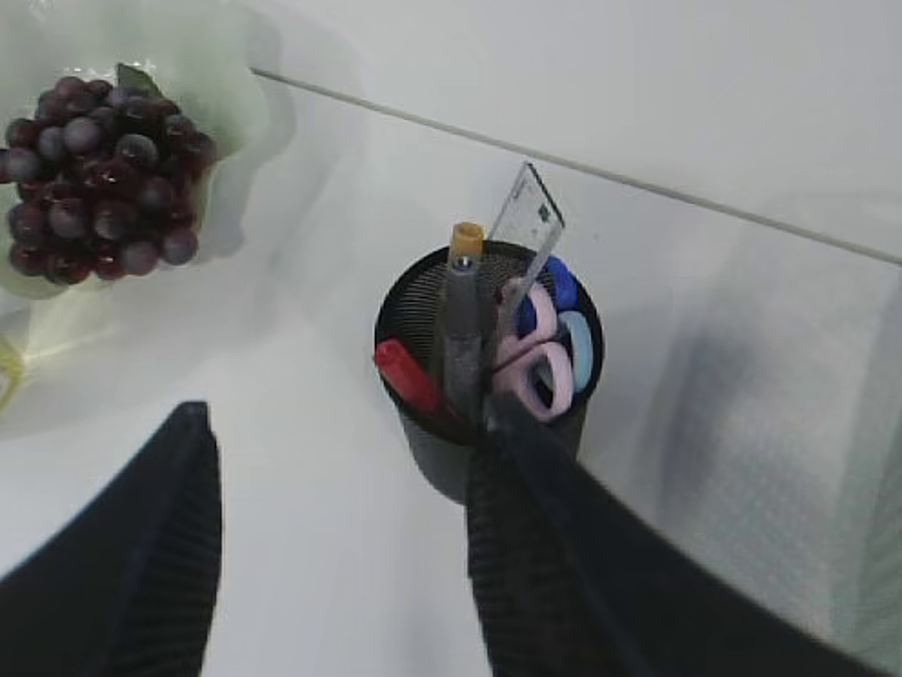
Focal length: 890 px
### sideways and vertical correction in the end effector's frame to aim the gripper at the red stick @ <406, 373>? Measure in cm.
right by 2.5cm, then down by 9.6cm

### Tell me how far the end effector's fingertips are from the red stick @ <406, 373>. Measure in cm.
18.6cm

